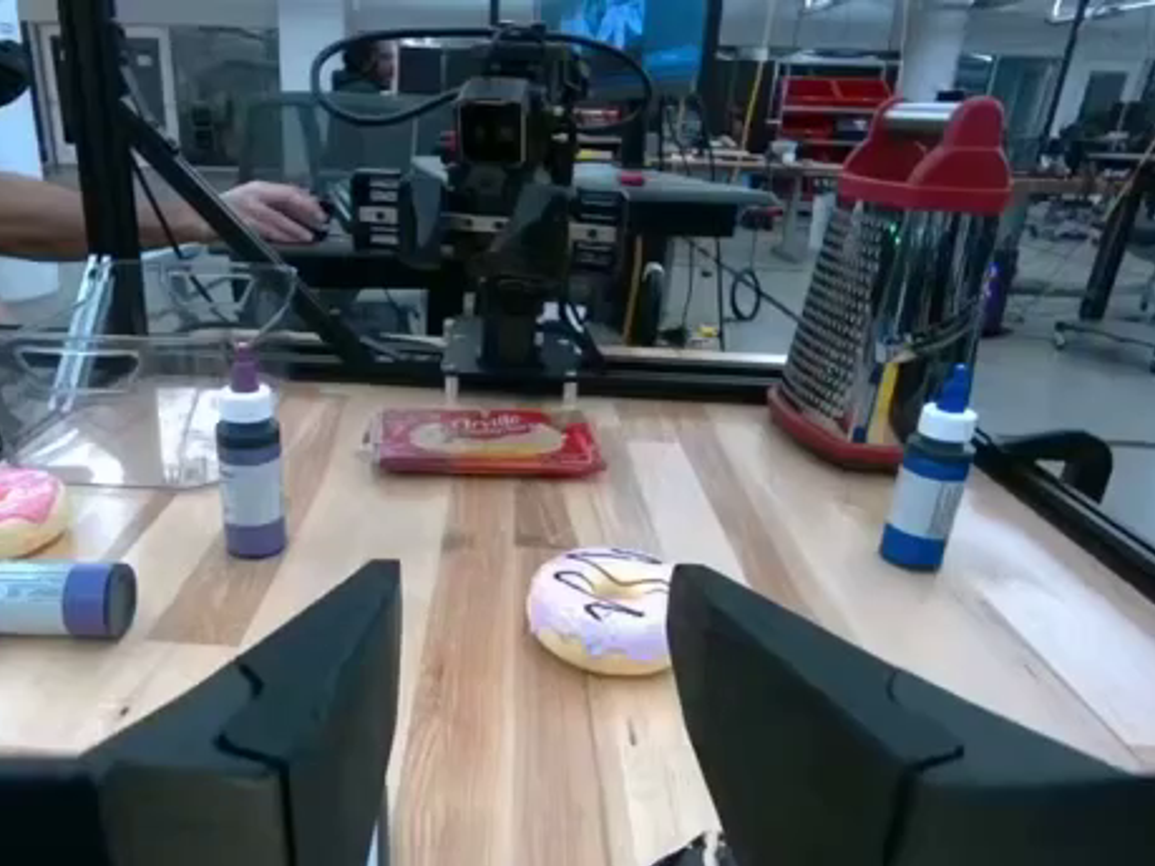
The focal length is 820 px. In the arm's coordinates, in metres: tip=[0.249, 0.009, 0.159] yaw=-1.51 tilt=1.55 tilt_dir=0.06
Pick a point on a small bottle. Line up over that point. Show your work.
Small bottle: pixel (939, 456)
Going straight down, the gripper lands: below the image
Offset right in the image ≈ 0.260 m
Offset up in the image ≈ 0.327 m
Image right, in the arm's axes = (cos(yaw), sin(yaw)) = (cos(-1.51), sin(-1.51)) = (0.061, -0.998)
Image up, in the arm's axes = (-sin(yaw), cos(yaw)) = (0.998, 0.061)
Move = offset right × image right + offset up × image up = 0.260 × (0.061, -0.998) + 0.327 × (0.998, 0.061) = (0.342, -0.240) m
Target = tip + move = (0.249, 0.009) + (0.342, -0.240) = (0.591, -0.231) m
Length of the move = √(0.342² + (-0.240)²) = 0.418 m
Lined up already (within 0.02 m)? 0.418 ≥ 0.02, so no
